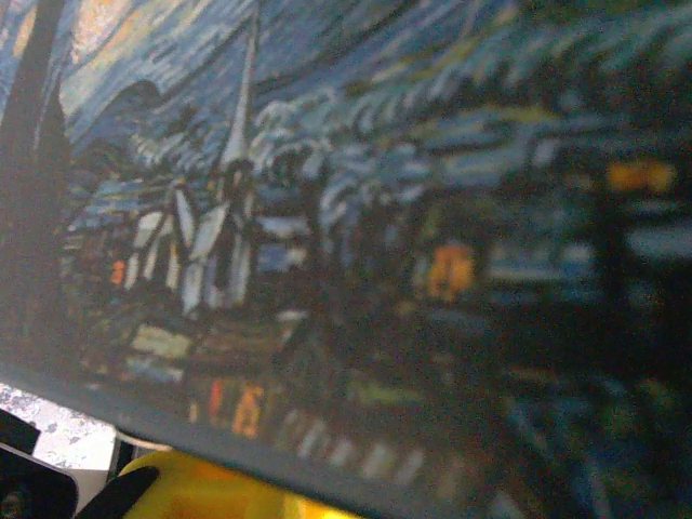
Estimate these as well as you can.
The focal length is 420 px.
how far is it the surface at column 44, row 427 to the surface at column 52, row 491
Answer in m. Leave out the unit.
0.53
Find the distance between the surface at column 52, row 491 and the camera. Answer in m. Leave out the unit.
0.12
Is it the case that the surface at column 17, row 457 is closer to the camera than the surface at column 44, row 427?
Yes
